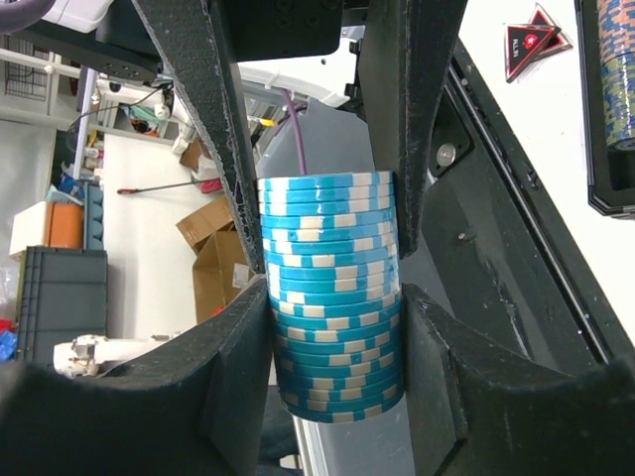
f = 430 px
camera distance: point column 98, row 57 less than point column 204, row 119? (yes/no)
No
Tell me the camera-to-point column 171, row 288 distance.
About 270.2 cm
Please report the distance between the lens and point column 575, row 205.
About 40.1 cm
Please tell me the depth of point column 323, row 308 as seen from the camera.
About 11.3 cm
